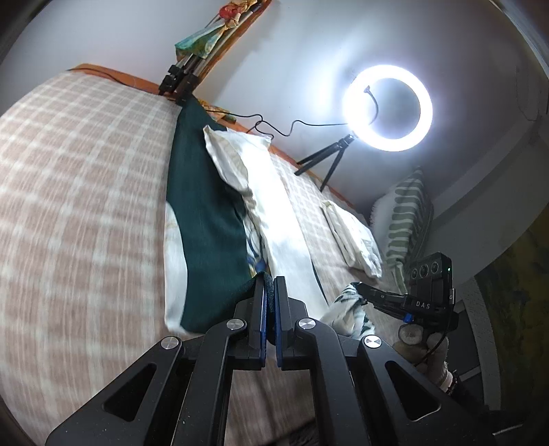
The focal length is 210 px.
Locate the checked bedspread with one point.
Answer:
[76, 213]

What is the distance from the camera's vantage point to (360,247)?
44.6cm

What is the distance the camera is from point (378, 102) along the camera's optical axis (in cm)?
43.2

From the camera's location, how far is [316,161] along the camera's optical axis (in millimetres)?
546

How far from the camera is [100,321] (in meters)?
0.106

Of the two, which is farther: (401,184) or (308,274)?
(401,184)

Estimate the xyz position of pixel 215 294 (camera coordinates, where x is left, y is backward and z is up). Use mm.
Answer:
(50, -187, -63)

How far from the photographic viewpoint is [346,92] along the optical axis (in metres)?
0.456

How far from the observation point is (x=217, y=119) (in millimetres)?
437

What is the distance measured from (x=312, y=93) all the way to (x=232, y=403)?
2.038 feet

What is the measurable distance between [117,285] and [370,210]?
3.361ft

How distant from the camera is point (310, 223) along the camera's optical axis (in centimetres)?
42.9

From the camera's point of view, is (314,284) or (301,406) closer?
(301,406)

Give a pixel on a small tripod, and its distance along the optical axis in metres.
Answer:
(343, 142), 0.523 metres

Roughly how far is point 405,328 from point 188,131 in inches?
17.60

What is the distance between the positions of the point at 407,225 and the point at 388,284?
0.332 m

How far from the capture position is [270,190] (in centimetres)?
39.2

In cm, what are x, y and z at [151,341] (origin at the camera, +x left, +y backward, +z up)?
(9.0, -12.6, -8.9)

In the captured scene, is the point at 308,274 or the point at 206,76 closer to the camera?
the point at 308,274
